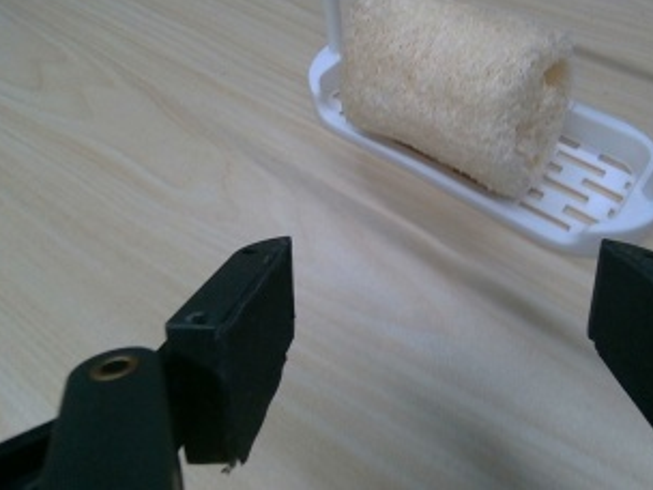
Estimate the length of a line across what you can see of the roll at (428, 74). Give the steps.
Physical span ≈ 8.9 cm
Edges: (343, 42), (561, 124)
Apparent span = √((561 - 343)² + (124 - 42)²) = 233 px
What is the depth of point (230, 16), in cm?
27.3
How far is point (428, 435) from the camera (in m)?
0.142
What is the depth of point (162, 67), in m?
0.247
